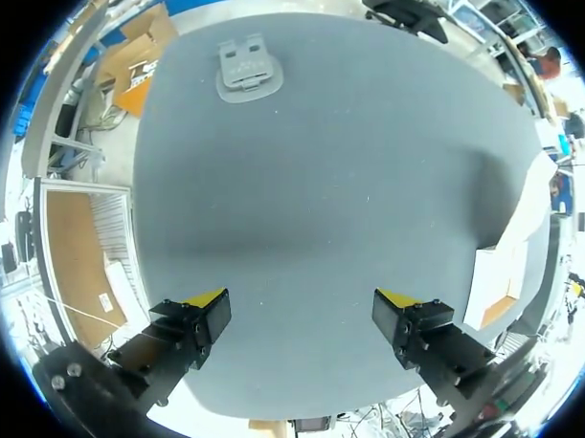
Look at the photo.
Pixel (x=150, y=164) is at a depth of 203 millimeters.
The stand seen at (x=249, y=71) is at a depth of 185 millimeters.
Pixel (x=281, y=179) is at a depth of 212 millimeters.
